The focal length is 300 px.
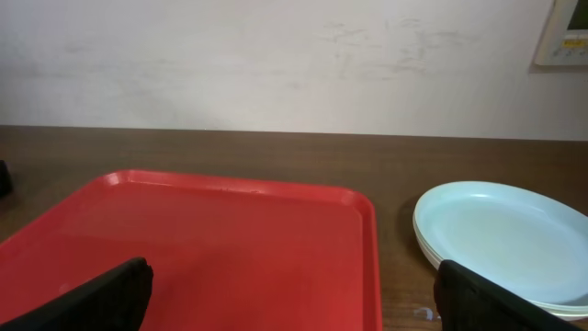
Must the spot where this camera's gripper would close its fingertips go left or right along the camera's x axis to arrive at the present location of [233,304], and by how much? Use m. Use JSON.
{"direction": "left", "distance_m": 0.052}

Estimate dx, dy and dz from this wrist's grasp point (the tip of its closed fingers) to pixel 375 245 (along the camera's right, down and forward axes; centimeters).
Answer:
(8.7, 4.9, 21.2)

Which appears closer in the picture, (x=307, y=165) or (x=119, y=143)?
(x=307, y=165)

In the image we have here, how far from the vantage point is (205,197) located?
1.383 ft

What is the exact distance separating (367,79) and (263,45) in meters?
0.204

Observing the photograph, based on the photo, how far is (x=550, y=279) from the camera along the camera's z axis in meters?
0.276

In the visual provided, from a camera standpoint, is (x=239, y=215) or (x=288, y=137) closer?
(x=239, y=215)

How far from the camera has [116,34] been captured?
1.897 feet

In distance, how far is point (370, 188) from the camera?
43.6 centimetres

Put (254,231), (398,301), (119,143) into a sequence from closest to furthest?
(398,301), (254,231), (119,143)

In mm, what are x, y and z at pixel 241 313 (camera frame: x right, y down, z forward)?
(-44, 131, 261)

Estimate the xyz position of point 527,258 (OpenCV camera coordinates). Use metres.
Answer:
(0.239, 0.095, 0.298)

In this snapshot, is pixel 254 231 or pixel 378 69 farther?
pixel 378 69

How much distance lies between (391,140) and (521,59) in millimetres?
250

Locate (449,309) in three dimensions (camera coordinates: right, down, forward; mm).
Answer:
(46, 42, 86)

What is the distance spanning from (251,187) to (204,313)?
19.5cm

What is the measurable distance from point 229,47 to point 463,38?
0.414 meters

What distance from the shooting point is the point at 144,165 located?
51.6cm

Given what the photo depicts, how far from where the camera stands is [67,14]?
571 millimetres

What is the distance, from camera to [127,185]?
1.493 feet

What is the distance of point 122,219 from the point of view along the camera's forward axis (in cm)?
38.4

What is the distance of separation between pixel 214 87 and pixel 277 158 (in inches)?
8.29

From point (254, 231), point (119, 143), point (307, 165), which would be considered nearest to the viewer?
point (254, 231)

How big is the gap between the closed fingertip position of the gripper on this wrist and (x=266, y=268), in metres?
0.223

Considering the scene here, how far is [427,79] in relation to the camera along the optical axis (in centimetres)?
54.3

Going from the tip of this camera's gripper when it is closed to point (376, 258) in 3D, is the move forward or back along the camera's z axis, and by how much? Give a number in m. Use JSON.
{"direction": "forward", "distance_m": 0.195}

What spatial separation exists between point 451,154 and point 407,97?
0.132 meters
